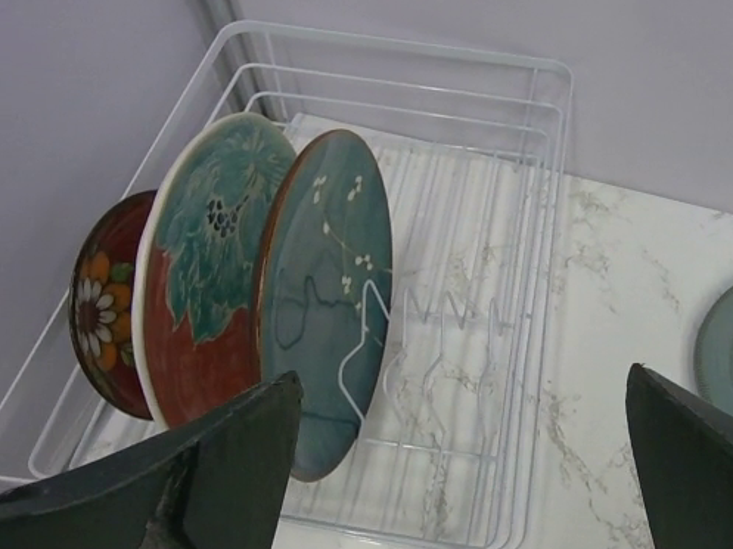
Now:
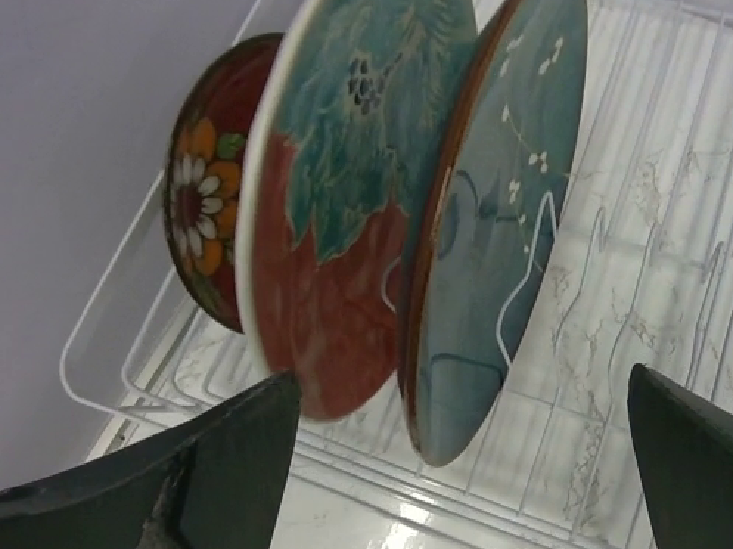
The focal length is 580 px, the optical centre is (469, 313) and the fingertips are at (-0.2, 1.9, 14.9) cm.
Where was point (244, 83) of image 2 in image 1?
[128, 228]
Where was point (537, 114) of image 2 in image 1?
[354, 228]
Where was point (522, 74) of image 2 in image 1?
[334, 200]
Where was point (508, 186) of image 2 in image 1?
[340, 281]
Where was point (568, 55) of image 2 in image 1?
[369, 187]
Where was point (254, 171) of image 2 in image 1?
[144, 270]
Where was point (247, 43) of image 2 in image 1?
[130, 198]
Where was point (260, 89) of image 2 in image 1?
[142, 228]
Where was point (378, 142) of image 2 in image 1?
[236, 257]
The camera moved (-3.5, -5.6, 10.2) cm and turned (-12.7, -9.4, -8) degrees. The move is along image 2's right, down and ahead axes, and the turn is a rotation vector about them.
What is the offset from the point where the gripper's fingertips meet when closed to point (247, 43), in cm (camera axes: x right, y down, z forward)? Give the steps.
Match in image 1: (130, 198)
Lens distortion: small
With the camera's turn undone = (130, 198) rotated by (12.7, 9.4, 8) degrees = (255, 30)
Shift in y = 30 - 43 = -13 px
Pixels from centre = 30 - 313 = -283 px
Depth = (focal length * move down - pixels from centre * move ahead) / shift = (580 * (-5.6) - (-283) * 10.2) / (-13) = (-3248 - (-2886.6)) / (-13) = -361.4 / (-13) = 27.8 cm
Right of the camera = (x - centre x) * depth / focal length = (247 - 469) * 27.8 / 580 = -10.6 cm
Down from the camera = (y - centre y) * depth / focal length = (43 - 313) * 27.8 / 580 = -12.9 cm
From the fingertips = (right, down, depth) - fingertips = (-10.6, -12.9, 27.8) - (-0.2, 1.9, 14.9) = (-10.4, -14.8, 12.9) cm
Would the fingertips close on that exact spot? no
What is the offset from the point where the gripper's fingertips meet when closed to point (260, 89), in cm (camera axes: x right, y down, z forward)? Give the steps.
Match in image 1: (142, 228)
Lens distortion: small
With the camera's turn undone = (142, 228) rotated by (12.7, 9.4, 8) degrees = (264, 63)
Shift in y = 63 - 89 = -26 px
Pixels from centre = 63 - 313 = -250 px
Depth = (focal length * move down - pixels from centre * move ahead) / shift = (580 * (-5.6) - (-250) * 10.2) / (-26) = (-3248 - (-2550)) / (-26) = -698 / (-26) = 26.8 cm
Right of the camera ~ -9.8 cm
Down from the camera ~ -10.5 cm
From the fingertips = (right, down, depth) - fingertips = (-9.8, -10.5, 26.8) - (-0.2, 1.9, 14.9) = (-9.6, -12.4, 11.9) cm
Would the fingertips close on that exact spot? no
